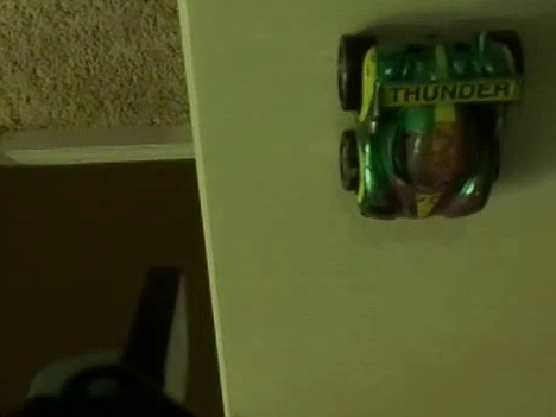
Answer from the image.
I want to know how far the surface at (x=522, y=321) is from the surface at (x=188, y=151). roughly 76.9 centimeters
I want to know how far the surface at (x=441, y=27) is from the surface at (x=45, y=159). roughly 88.8 centimeters
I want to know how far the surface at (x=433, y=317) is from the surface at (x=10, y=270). roughly 65.2 centimeters
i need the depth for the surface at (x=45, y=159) roughly 113.7 centimeters
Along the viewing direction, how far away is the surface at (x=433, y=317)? roughly 40.8 centimeters
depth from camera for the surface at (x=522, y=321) roughly 41.3 centimeters
